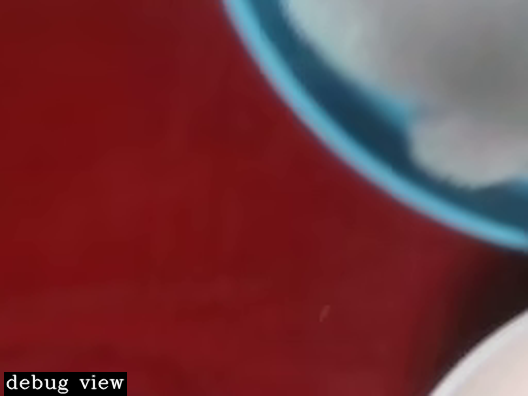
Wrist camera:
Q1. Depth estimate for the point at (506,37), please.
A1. 29.4 centimeters

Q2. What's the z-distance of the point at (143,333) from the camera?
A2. 31.7 centimeters

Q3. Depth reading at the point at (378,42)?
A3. 29.3 centimeters

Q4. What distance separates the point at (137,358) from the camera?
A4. 31.7 centimeters

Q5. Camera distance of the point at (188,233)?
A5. 31.8 centimeters

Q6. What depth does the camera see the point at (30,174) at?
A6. 31.4 centimeters

